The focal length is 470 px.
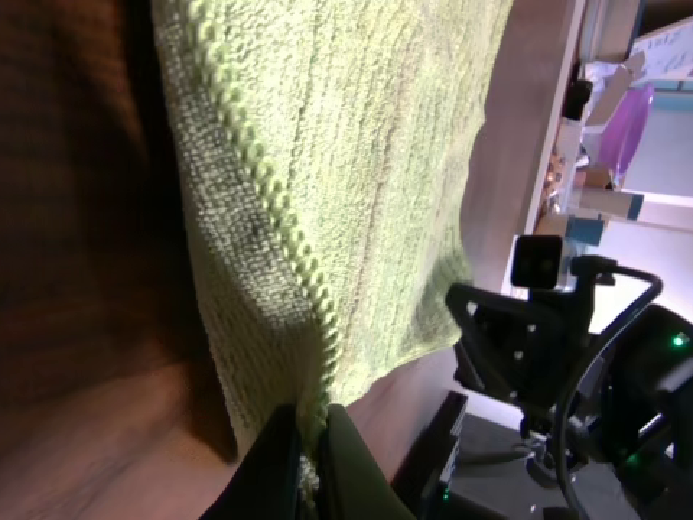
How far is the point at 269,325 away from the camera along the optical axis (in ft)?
0.34

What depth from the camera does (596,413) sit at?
0.35 m

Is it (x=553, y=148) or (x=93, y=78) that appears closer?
(x=93, y=78)

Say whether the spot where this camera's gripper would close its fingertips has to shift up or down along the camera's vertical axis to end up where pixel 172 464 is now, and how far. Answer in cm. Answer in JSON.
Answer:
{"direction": "down", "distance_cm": 1.8}

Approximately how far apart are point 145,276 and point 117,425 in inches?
1.27

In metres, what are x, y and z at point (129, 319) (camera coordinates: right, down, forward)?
(-0.044, 0.012, 0.090)

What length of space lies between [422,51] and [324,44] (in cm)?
7.6

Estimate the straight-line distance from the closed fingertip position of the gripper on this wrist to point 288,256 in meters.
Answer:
0.04

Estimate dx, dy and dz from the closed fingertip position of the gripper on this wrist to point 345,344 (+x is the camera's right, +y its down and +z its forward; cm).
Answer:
(0.9, 0.0, 9.2)

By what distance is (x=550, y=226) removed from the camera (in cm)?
119.6

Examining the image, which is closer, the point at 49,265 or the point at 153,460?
the point at 49,265

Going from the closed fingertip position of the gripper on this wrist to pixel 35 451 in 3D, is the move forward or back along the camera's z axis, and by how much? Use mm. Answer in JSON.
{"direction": "back", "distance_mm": 17}

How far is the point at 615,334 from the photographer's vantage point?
1.037 feet

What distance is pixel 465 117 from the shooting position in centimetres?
28.1

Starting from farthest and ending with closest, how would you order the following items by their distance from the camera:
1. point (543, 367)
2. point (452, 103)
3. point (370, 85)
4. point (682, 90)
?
point (682, 90)
point (543, 367)
point (452, 103)
point (370, 85)

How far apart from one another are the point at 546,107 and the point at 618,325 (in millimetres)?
609

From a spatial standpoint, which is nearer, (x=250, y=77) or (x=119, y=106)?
(x=119, y=106)

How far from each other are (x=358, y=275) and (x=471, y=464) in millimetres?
1909

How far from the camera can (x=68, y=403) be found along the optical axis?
0.08 m

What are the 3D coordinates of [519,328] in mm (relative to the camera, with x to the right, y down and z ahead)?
(116, 46, 328)

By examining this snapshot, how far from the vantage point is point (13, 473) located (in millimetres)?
75

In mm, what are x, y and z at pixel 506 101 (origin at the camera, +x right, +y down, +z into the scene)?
(145, -145, 444)

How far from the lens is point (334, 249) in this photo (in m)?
0.16

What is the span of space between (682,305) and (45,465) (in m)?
3.72

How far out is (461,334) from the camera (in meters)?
0.33

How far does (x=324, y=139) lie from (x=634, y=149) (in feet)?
6.35

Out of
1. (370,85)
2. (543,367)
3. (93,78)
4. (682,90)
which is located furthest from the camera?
(682,90)
